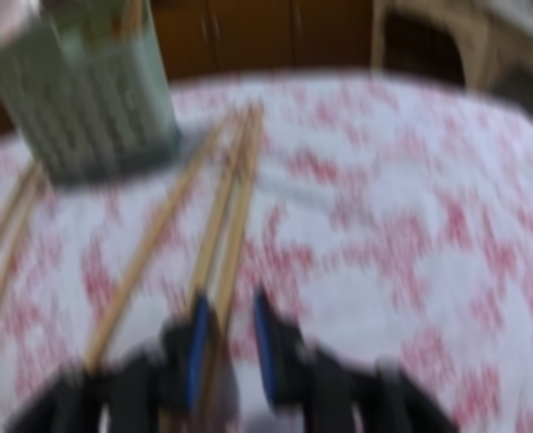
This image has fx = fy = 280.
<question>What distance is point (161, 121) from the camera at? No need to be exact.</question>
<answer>7 inches, roughly.</answer>
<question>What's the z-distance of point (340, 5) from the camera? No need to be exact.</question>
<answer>About 40 inches.</answer>
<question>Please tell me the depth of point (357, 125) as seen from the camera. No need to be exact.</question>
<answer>About 9 inches from the camera.</answer>
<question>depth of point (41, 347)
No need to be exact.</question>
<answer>Point (41, 347) sits about 4 inches away.</answer>
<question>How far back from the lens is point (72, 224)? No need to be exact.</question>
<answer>It's about 7 inches away.</answer>
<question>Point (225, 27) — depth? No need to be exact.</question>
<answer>Depth: 42 inches.</answer>
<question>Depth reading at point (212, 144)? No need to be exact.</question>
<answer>About 9 inches.</answer>
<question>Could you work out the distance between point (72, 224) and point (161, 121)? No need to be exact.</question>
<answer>Estimated: 4 inches.</answer>
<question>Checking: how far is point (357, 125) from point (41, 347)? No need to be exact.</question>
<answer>Somewhere around 12 inches.</answer>
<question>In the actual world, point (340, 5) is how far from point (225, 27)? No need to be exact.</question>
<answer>The distance is about 22 inches.</answer>
